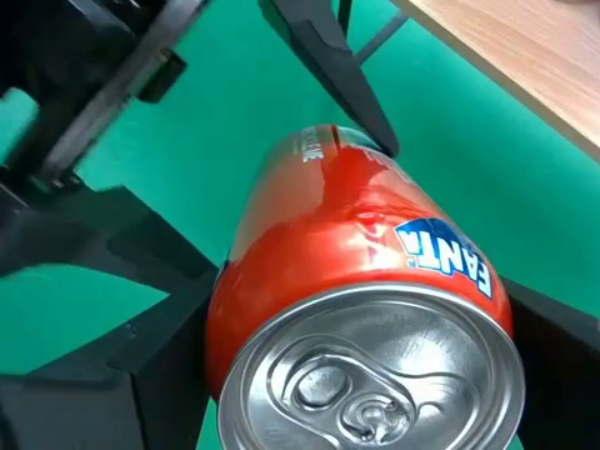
Measured from the camera, the farther of pixel <120, 306> and pixel <343, 431> is pixel <120, 306>.
